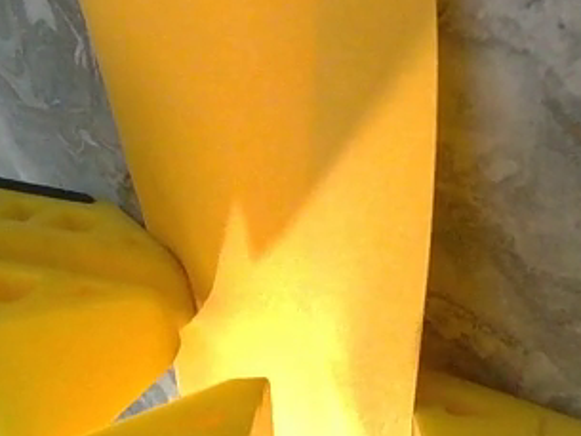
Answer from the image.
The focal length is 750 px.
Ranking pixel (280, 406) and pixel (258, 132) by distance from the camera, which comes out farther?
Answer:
pixel (280, 406)
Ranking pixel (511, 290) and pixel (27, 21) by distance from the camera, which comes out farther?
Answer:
pixel (27, 21)
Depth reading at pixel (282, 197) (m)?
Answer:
approximately 0.109 m
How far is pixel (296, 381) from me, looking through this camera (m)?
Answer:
approximately 0.125 m
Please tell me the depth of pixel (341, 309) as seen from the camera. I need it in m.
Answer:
approximately 0.106 m
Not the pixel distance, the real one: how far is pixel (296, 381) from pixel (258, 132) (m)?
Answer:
approximately 0.042 m
